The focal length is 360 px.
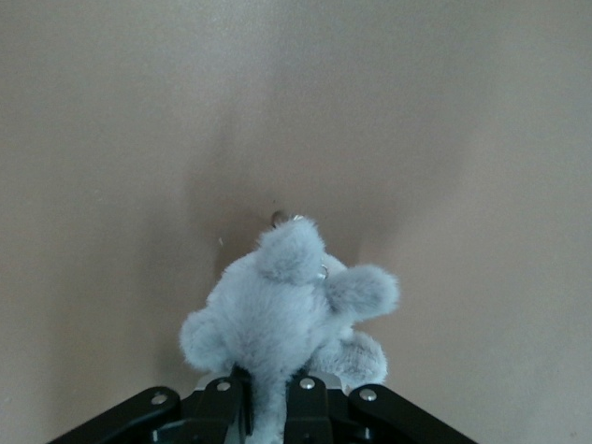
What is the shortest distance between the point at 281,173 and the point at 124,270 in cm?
9.5

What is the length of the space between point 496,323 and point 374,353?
0.377 feet

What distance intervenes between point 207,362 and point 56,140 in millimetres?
123

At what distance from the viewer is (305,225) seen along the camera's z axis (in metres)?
0.135

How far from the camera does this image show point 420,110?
0.178 metres

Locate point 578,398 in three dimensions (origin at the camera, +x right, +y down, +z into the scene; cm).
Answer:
(18.6, 11.7, 23.6)

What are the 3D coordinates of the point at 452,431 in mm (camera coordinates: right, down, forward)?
(40, 54, 92)

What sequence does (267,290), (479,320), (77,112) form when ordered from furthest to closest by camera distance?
(479,320), (77,112), (267,290)

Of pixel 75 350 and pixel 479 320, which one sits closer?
pixel 75 350

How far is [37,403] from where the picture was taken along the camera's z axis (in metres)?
0.199

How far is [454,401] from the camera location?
22.7cm

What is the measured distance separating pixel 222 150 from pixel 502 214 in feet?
0.503

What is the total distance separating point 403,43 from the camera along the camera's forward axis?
0.554ft

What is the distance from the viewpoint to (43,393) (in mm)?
197

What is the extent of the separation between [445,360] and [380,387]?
13.0cm

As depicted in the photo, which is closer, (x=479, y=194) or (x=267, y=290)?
(x=267, y=290)

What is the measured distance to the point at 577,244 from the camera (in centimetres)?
20.5

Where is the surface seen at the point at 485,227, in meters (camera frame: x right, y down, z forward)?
(0.104, 0.003, 0.197)

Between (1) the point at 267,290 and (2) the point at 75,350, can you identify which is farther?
(2) the point at 75,350

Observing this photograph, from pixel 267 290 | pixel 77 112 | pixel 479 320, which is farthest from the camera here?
pixel 479 320

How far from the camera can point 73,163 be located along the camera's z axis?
0.169m

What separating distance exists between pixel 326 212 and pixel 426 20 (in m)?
0.102

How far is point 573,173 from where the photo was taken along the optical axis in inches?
7.62
